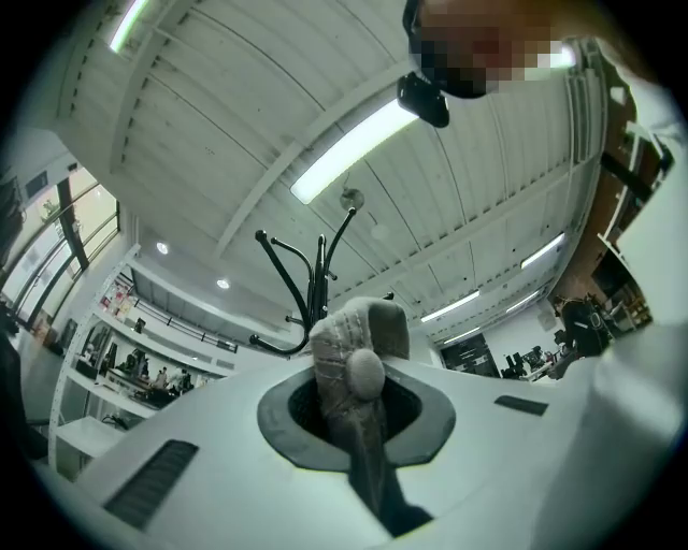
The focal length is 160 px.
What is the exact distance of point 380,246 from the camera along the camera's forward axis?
77.45 inches

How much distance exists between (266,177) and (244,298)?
1706 millimetres

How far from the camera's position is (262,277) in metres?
2.10

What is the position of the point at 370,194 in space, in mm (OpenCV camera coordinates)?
(247, -778, 1481)

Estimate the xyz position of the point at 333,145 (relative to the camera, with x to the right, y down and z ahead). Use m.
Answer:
(-0.071, -0.819, 0.869)

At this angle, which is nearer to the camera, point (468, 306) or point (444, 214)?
point (444, 214)

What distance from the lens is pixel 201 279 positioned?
1.74m

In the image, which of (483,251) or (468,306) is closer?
(483,251)

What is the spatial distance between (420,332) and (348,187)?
416.1 cm

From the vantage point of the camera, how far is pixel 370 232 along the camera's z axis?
1807mm

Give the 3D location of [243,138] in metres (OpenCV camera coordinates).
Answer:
(-0.834, -1.125, 0.968)

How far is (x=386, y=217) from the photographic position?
1676mm

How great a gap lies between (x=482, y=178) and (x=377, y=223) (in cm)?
134.7

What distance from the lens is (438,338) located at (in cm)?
421.2

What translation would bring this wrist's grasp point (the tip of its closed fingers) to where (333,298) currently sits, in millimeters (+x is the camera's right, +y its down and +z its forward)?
(-197, 346, 2594)

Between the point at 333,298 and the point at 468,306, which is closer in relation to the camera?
the point at 333,298

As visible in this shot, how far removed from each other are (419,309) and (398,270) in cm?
162.2

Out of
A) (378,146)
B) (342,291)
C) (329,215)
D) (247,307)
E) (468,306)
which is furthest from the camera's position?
(468,306)

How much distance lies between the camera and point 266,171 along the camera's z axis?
1211 millimetres

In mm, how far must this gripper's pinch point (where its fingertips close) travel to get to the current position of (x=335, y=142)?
1172

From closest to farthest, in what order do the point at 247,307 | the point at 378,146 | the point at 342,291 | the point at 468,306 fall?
the point at 378,146, the point at 247,307, the point at 342,291, the point at 468,306

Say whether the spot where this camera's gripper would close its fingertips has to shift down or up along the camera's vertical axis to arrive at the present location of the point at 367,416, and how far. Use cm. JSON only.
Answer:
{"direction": "down", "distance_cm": 2.1}

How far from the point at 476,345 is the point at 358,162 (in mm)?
6051

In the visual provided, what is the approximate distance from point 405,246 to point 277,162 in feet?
5.49

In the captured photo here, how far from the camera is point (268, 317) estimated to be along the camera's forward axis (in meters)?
2.25

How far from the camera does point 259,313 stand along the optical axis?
7.135 feet

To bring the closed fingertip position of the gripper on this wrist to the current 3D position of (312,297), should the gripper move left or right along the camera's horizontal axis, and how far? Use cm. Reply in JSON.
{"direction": "left", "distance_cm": 8.0}
